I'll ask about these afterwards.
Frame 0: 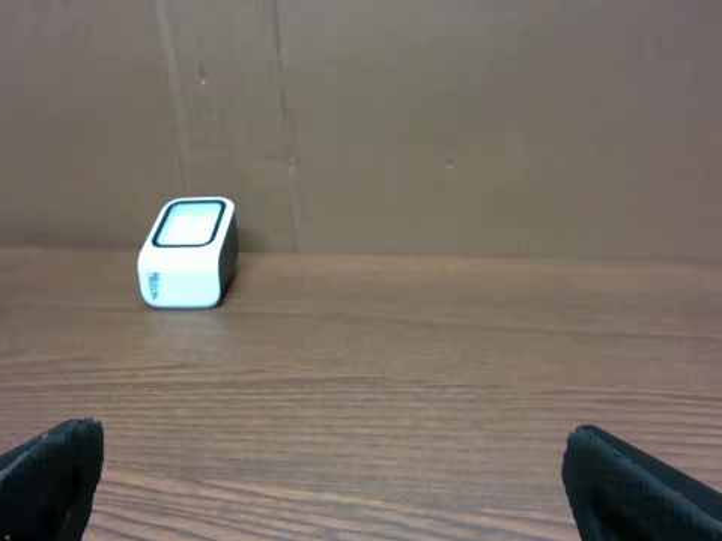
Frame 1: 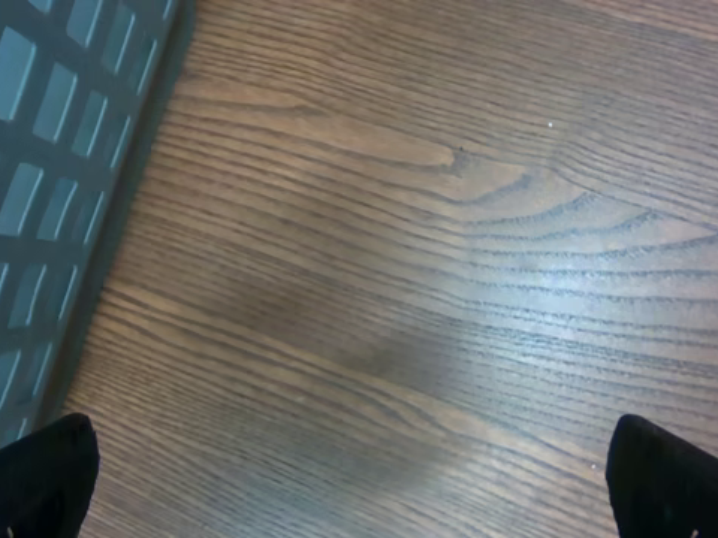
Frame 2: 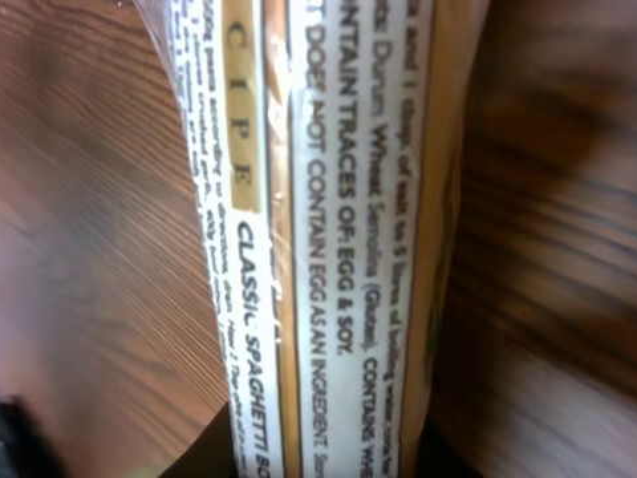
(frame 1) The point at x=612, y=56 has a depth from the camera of 9.8 inches.
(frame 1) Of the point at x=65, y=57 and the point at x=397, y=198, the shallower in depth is the point at x=65, y=57.
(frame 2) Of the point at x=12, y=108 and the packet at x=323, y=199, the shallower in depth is the packet at x=323, y=199.
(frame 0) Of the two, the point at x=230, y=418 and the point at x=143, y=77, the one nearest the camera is the point at x=230, y=418.
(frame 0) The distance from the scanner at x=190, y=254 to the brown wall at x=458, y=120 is 12.9 inches.
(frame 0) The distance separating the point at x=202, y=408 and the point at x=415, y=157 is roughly 14.4 inches.
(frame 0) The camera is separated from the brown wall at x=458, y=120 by 21.8 inches.
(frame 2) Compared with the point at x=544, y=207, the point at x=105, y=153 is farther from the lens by 4.9 inches.
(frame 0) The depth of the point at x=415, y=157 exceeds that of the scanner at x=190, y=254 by 3.0 inches.
